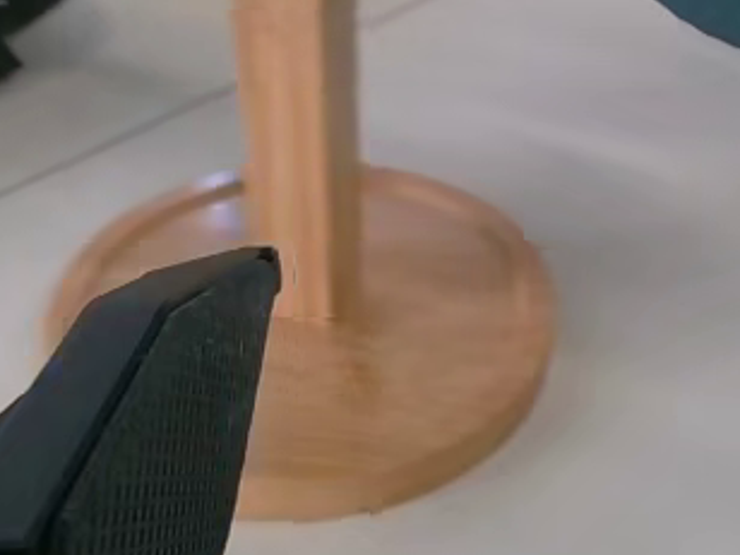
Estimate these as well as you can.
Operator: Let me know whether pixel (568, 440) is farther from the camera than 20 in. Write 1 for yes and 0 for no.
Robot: 0
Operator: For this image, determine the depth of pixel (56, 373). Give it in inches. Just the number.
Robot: 2.9
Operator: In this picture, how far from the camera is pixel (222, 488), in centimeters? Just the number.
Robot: 9.1
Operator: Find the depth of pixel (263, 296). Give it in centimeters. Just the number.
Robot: 10.4
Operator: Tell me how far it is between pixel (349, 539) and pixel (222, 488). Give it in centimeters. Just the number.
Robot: 13.1
